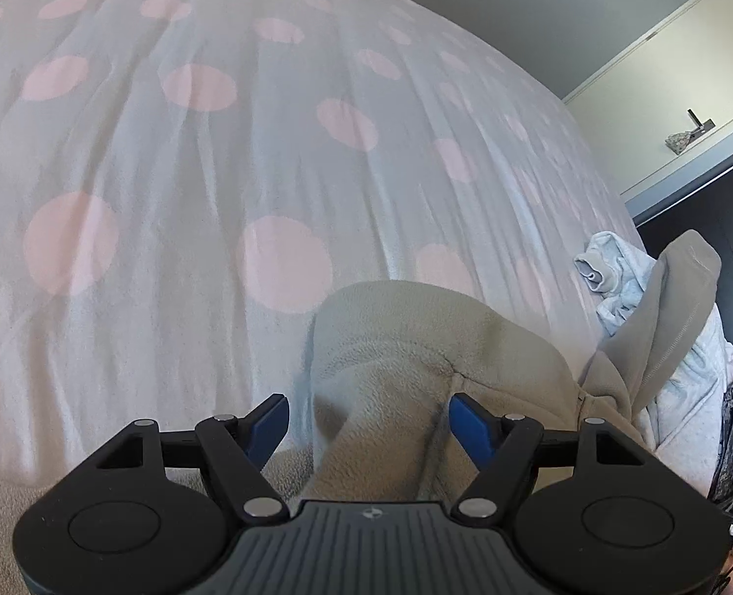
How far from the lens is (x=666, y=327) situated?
1.298ft

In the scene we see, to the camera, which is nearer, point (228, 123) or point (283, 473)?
point (283, 473)

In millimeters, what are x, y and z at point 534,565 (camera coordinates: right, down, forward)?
(27, 42, 42)

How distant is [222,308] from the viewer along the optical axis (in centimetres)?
19.7

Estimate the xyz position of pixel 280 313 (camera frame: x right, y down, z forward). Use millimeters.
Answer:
(-51, 9, 215)

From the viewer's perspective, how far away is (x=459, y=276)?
1.032ft

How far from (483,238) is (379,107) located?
0.601 feet

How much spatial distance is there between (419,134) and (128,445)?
15.67 inches

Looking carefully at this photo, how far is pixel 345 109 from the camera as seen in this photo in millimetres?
332

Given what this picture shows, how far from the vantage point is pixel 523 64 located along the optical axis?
63.06 inches

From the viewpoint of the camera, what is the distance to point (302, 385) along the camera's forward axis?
204 mm

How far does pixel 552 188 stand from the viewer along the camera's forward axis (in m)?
0.537

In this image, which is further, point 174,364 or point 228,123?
point 228,123

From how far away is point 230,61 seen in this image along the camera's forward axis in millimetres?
282

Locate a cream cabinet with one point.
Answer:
(664,109)

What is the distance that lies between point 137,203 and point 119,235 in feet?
0.083

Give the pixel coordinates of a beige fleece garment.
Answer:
(399, 359)

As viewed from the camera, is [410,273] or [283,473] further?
[410,273]

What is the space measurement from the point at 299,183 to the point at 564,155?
679 mm

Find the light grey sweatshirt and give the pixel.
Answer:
(634,300)
